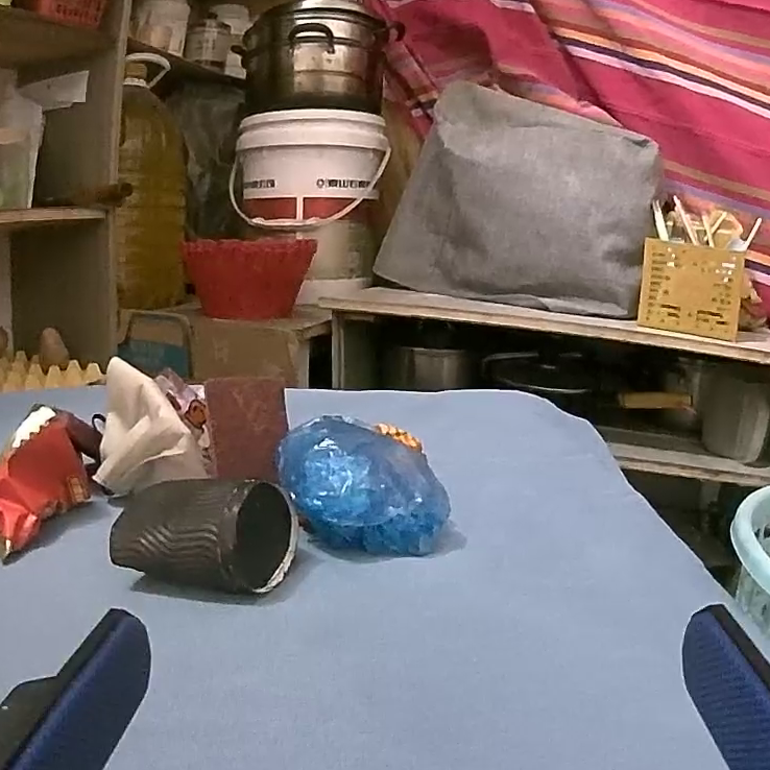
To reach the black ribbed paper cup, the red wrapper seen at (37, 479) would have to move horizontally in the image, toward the right.
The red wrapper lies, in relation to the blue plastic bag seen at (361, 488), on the left side of it in the image.
